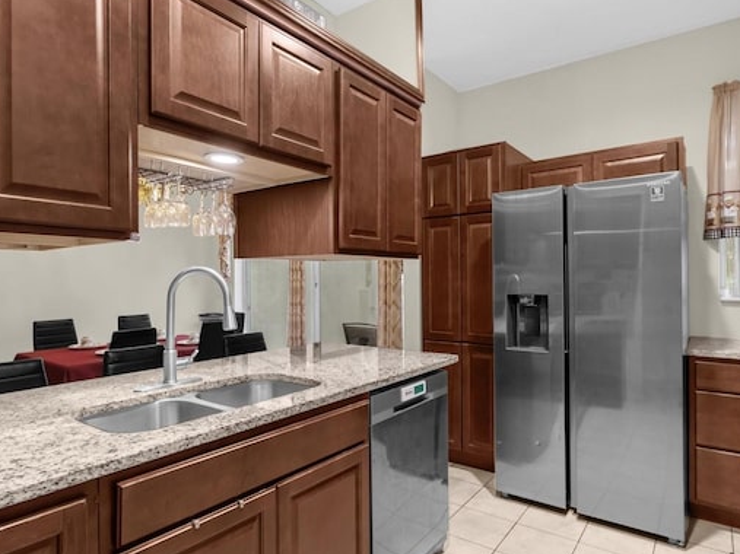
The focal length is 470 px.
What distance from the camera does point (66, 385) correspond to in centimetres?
174

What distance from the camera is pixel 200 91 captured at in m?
1.53

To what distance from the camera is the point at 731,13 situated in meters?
3.16

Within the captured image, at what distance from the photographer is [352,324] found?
409 cm

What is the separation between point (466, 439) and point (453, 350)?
2.10 feet

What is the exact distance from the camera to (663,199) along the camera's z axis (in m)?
2.43

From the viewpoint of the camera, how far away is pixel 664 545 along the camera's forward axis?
238 centimetres

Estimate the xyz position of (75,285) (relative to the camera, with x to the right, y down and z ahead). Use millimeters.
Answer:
(-2627, 74, 4154)

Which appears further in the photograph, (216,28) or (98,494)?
(216,28)

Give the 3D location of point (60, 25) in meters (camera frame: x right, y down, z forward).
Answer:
(-0.80, -0.65, 1.22)

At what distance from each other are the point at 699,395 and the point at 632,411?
37 cm

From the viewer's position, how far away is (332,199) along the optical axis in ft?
6.84

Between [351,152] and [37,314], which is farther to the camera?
[37,314]

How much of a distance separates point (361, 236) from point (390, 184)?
1.18 ft

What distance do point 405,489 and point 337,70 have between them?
1.82m

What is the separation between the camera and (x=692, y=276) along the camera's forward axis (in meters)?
3.26

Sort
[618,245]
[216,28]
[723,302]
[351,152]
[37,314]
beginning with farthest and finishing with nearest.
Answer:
[37,314], [723,302], [618,245], [351,152], [216,28]

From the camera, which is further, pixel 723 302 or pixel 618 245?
pixel 723 302

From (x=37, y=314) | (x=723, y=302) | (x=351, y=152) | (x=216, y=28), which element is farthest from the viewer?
(x=37, y=314)

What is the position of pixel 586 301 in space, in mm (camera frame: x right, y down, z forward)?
(1203, 136, 2638)

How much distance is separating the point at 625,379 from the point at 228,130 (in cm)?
232

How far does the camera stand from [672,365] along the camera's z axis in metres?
2.41

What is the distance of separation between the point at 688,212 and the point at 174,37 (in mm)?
3327
